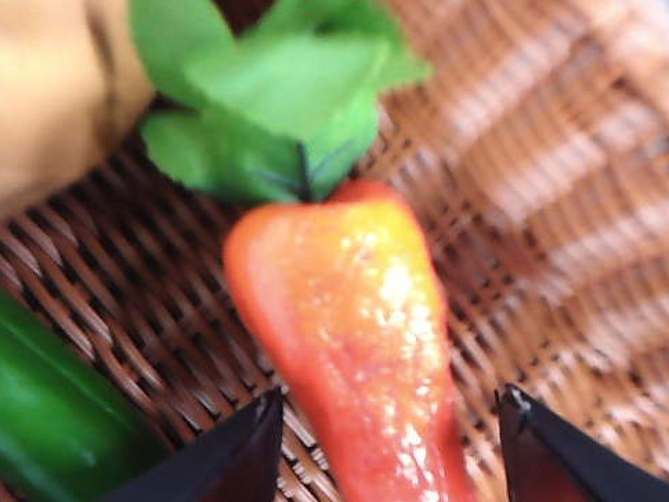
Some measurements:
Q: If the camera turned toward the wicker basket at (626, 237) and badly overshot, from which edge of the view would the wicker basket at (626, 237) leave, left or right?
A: left
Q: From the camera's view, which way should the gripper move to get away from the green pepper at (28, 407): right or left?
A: right
